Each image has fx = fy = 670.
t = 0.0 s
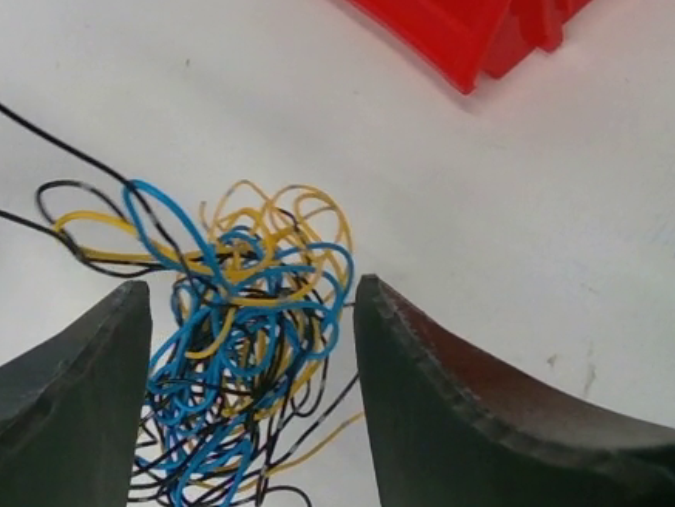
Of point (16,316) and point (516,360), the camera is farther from point (16,316).
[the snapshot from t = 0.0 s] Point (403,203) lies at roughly 14.0 inches from the camera.
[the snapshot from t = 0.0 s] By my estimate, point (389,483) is 4.5 inches from the camera.
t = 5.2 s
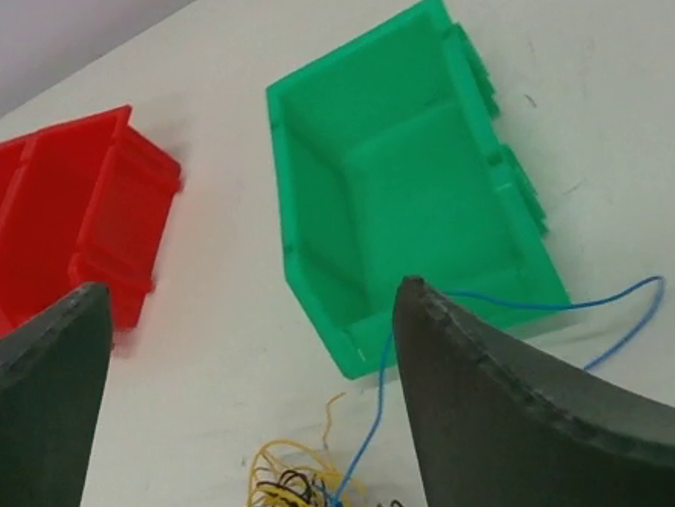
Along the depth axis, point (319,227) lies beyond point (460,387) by 10.9 inches.
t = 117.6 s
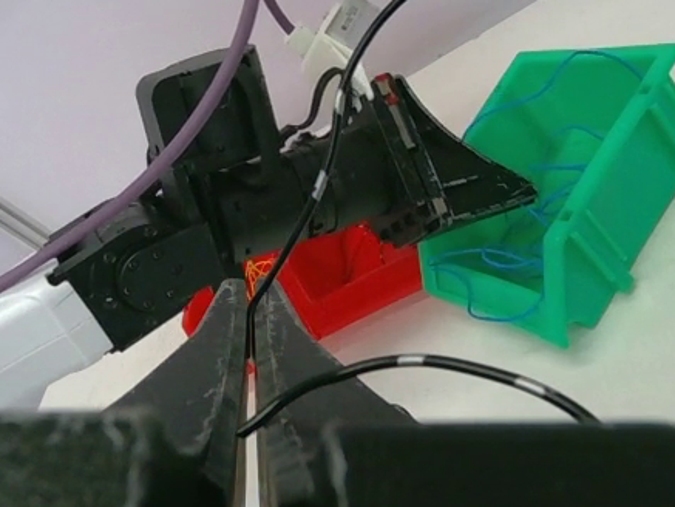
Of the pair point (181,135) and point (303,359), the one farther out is point (181,135).
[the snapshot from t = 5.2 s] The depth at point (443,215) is 16.1 inches.
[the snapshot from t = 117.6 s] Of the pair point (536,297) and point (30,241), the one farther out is point (30,241).
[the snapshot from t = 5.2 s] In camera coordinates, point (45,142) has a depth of 21.2 inches.
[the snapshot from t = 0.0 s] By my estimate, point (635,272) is 12.1 inches from the camera.
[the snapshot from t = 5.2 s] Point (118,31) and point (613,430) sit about 29.0 inches from each other.
